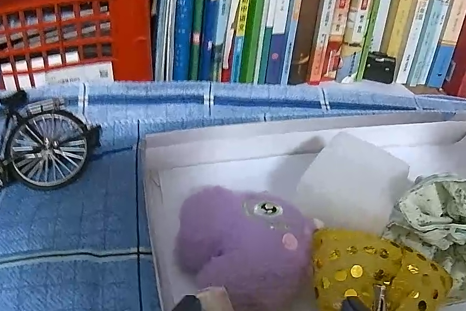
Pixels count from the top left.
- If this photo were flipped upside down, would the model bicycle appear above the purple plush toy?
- No.
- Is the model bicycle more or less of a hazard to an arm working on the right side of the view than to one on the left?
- Less.
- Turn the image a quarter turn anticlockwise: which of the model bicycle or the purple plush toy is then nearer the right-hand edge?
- The purple plush toy.
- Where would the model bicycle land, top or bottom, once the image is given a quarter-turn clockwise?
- Top.
